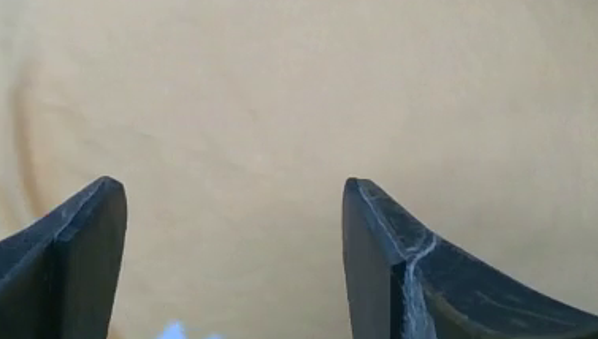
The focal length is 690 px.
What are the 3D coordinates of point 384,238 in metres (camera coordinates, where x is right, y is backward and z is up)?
(0.013, -0.106, -0.010)

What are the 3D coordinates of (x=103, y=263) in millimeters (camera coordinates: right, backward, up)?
(-36, -126, -17)

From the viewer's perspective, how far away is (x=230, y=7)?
11.86 inches

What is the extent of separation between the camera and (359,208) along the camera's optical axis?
127mm

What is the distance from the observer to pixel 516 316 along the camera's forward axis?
75 millimetres

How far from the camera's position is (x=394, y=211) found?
0.396 ft

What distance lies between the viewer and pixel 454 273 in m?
0.09

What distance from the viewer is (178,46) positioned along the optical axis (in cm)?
30.2

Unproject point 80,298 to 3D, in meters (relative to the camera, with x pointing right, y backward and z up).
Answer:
(-0.034, -0.106, -0.020)

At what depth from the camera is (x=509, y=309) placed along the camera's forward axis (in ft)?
0.26

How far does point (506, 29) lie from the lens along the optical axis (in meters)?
0.28

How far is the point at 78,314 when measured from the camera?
104 mm
